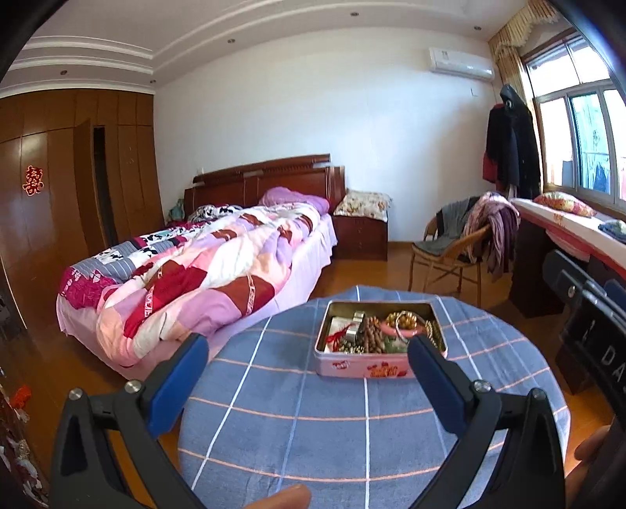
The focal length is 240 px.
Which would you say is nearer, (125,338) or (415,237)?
(125,338)

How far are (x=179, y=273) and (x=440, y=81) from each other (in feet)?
9.666

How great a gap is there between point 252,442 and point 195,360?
215 mm

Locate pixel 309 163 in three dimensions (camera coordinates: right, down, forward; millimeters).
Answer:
(42, -1066, 2320)

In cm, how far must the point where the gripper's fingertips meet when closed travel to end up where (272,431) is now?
20.7

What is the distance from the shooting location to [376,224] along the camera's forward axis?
82.87 inches

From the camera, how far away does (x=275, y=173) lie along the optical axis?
7.892 feet

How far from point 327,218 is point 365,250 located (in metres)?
0.479

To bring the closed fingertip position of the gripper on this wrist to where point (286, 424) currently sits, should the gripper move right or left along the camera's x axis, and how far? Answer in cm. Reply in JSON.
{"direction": "left", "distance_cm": 2.4}

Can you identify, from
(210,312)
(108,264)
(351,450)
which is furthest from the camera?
(108,264)

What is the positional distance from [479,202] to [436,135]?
1471mm

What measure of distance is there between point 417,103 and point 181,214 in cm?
311.6

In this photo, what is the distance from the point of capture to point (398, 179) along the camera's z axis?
7.346ft

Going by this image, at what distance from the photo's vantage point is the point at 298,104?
220.5 centimetres

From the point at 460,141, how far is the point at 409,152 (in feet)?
2.078

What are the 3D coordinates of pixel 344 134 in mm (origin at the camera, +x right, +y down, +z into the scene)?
(403, -1386, 2215)

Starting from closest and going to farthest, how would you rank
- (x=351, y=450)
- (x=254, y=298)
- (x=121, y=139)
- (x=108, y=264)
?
(x=351, y=450)
(x=254, y=298)
(x=108, y=264)
(x=121, y=139)

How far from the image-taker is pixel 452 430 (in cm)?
5.8

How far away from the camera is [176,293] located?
0.812 meters

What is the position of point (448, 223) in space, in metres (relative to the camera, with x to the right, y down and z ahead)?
(0.956, -0.289, 1.376)

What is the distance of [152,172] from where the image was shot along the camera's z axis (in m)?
2.866

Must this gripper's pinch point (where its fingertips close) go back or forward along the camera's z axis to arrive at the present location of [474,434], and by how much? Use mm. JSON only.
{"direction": "back", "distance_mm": 90}

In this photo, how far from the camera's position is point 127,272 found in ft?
3.275

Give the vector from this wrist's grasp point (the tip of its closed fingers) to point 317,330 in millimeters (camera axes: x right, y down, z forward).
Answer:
(22, 83, 306)

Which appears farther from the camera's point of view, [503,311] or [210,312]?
[503,311]

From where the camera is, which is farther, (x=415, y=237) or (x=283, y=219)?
(x=415, y=237)

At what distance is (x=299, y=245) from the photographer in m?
1.433
